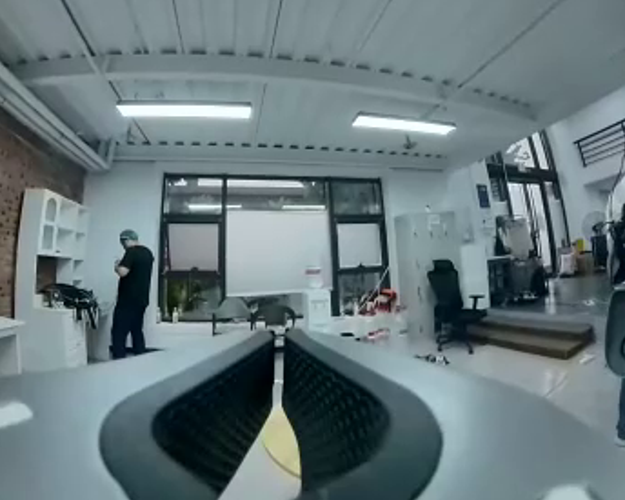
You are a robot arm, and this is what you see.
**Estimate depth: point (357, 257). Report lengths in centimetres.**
431.2 centimetres, roughly.

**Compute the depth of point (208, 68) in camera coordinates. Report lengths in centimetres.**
It's 167.7 centimetres away.

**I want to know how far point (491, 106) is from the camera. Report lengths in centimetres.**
Approximately 246.8 centimetres.

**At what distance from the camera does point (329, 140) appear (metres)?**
It's about 3.577 metres away.

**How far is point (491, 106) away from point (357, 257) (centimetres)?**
I get 273.7 centimetres.

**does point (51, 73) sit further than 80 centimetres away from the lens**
yes

